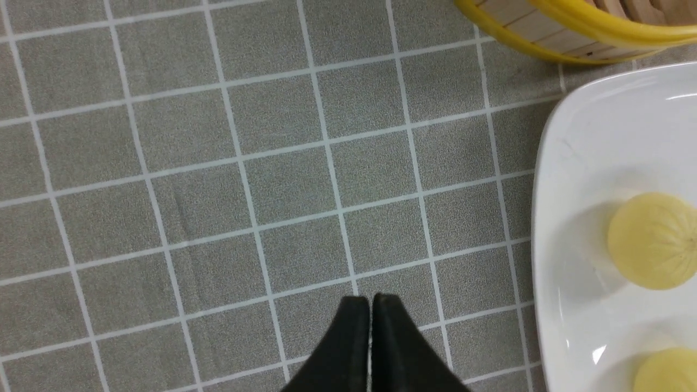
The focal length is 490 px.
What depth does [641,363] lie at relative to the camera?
0.31m

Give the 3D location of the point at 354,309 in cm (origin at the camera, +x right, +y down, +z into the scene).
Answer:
(0.1, 2.3, 10.5)

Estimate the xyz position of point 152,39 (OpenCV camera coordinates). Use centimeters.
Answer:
(-10.3, -8.4, 25.6)

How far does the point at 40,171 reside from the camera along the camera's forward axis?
255 mm

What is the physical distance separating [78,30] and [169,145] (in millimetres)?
72

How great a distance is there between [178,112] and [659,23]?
0.872ft

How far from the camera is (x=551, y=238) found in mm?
291

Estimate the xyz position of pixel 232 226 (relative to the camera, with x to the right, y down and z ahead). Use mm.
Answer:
(-66, 13, 272)

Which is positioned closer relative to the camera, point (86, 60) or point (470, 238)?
point (86, 60)

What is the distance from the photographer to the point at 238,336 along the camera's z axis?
279 mm

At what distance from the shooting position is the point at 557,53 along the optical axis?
274 mm

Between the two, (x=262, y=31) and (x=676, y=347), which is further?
(x=676, y=347)

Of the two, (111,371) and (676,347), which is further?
(676,347)

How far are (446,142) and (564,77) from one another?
8.1 cm

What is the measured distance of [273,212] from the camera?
0.28m

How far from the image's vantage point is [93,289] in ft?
0.87

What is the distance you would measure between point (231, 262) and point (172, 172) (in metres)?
0.06

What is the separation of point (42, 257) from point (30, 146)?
2.28 inches

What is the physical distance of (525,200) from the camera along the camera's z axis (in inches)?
11.66

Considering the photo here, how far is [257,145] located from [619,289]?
23.5cm

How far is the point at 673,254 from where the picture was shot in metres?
0.26
